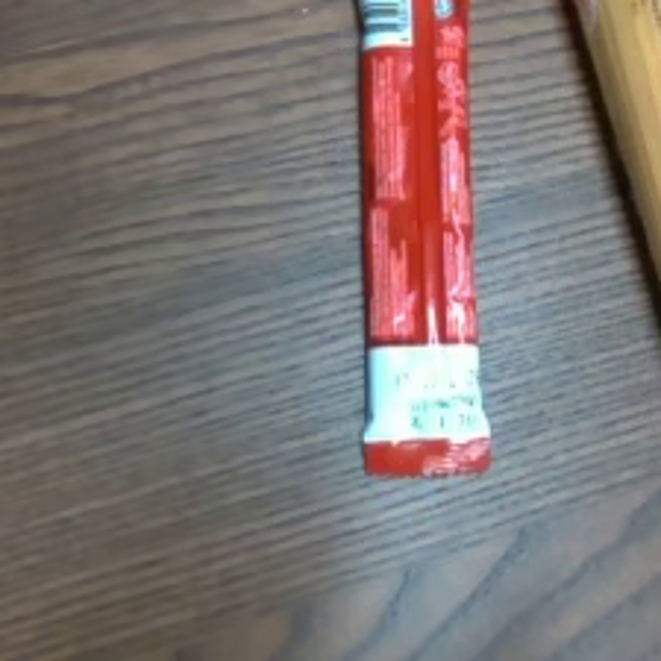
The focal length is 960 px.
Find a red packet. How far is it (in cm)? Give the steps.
Location: (430, 430)
Opposite edges: (366, 195), (472, 192)
Apparent size = √((472 − 366)² + (195 − 192)²) = 106 px
Physical size ≈ 2.8 cm
Distance = focal length × physical size / apparent size = 960 × 2.8 / 106 = 25.4 cm
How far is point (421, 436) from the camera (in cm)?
25.0
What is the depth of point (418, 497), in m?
0.26
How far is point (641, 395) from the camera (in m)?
0.27
